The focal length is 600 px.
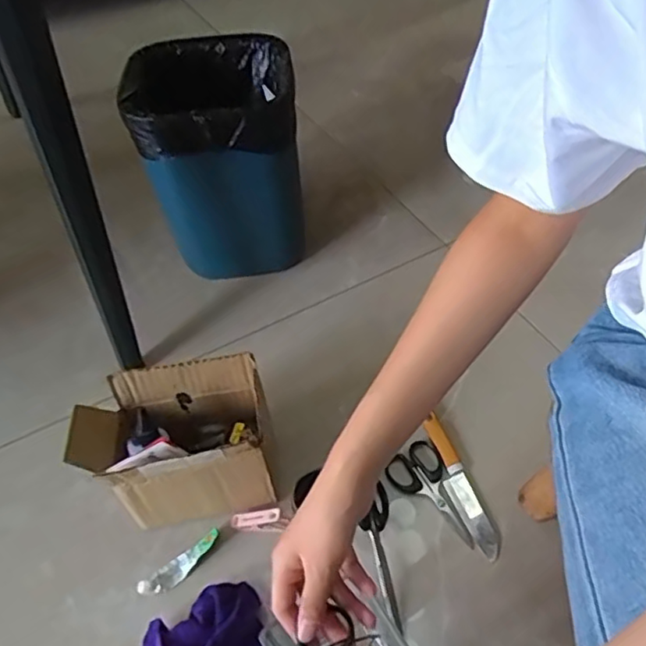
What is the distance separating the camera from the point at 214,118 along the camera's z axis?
708 mm

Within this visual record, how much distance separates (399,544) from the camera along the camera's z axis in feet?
2.077

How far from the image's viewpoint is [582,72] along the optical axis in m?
0.241

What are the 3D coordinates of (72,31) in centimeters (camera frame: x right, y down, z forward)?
(-46.9, -55.7, 122.0)

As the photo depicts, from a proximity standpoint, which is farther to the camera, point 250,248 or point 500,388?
point 250,248

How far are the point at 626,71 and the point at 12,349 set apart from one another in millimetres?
851

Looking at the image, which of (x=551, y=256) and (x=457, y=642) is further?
(x=457, y=642)

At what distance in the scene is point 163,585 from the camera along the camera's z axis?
2.070 ft

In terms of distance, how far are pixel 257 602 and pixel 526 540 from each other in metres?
0.281

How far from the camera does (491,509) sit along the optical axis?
64.6 centimetres

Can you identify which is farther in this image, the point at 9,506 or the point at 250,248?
the point at 250,248

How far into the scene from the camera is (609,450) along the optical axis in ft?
1.075

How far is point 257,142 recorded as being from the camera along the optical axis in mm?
758

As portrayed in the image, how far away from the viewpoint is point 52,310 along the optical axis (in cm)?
90.4

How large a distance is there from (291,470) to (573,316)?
1.357 feet

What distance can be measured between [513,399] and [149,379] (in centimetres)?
40.9

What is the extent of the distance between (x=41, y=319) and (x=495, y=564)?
68.3 cm

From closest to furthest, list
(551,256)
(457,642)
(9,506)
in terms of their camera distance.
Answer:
(551,256) → (457,642) → (9,506)

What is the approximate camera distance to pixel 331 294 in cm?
87.8

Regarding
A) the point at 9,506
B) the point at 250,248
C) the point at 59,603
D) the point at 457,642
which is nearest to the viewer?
the point at 457,642

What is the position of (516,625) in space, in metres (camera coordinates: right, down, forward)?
(0.190, 0.294, 0.570)

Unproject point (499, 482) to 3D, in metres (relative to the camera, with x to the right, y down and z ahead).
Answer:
(0.201, 0.180, 0.662)

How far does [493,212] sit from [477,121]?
0.091m
